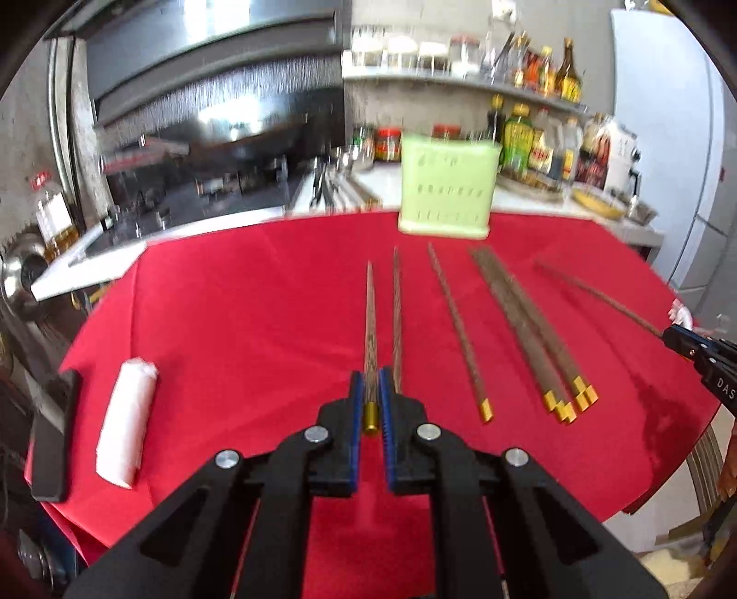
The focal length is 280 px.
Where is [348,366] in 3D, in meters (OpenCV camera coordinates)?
(-0.016, 0.046, 0.231)

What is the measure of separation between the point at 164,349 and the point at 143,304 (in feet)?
0.391

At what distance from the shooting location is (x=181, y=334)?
0.259 meters

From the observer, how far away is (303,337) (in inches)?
10.09

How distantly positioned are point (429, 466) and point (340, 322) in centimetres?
20.8

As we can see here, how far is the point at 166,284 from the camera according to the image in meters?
0.329

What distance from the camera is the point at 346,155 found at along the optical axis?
2.197 ft

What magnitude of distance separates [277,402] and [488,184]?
1.226 ft

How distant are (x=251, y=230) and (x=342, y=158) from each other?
0.369 m

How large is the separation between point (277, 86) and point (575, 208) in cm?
89.4

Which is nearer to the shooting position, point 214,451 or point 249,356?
point 214,451

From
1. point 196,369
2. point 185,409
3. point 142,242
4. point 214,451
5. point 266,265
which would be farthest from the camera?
point 142,242

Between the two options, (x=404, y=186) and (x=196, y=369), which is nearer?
(x=196, y=369)

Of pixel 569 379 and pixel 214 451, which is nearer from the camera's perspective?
pixel 214 451

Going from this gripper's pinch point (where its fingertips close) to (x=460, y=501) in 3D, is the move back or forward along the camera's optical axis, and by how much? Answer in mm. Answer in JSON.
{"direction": "back", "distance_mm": 78}

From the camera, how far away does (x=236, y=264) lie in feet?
1.169

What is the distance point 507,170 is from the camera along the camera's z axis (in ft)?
2.089

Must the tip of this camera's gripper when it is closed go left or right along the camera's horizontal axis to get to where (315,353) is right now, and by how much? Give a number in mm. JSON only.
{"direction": "left", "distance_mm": 45}

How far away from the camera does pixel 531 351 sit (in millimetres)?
228

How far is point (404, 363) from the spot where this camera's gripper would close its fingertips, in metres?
0.106

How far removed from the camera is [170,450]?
16.4cm

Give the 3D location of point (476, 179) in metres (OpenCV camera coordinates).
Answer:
(0.151, -0.181, 0.345)

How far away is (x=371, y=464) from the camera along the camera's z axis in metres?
0.168

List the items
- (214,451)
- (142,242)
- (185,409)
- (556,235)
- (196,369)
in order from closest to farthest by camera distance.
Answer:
1. (214,451)
2. (185,409)
3. (196,369)
4. (556,235)
5. (142,242)

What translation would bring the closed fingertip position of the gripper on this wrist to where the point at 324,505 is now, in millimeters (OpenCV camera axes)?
(-27, 88, 16)

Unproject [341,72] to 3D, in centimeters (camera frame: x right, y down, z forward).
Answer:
(-7.8, -68.9, 60.4)

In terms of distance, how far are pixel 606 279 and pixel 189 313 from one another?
0.579 metres
